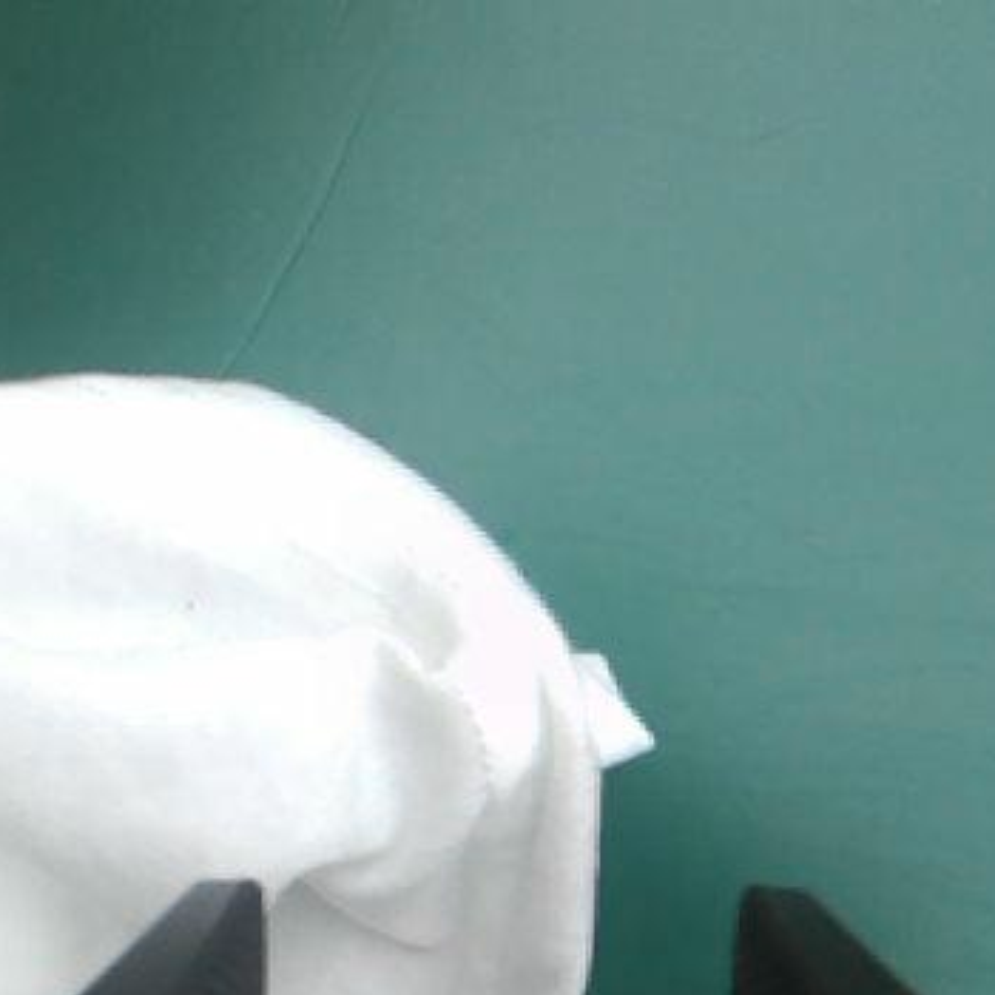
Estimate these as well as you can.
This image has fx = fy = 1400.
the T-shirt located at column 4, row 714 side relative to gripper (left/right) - Left.
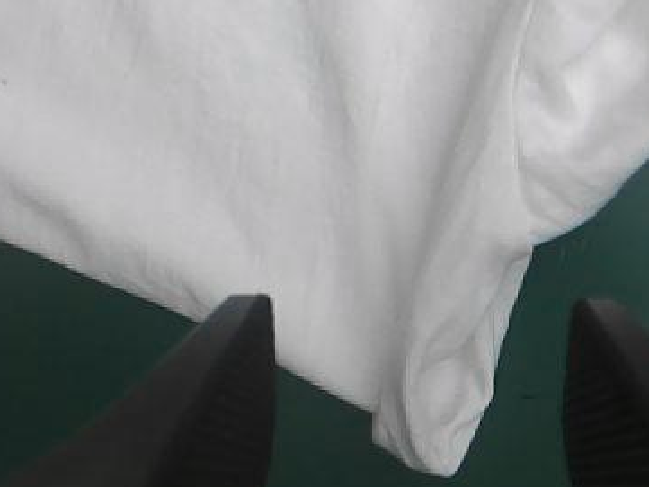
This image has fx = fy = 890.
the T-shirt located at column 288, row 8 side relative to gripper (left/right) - Left.
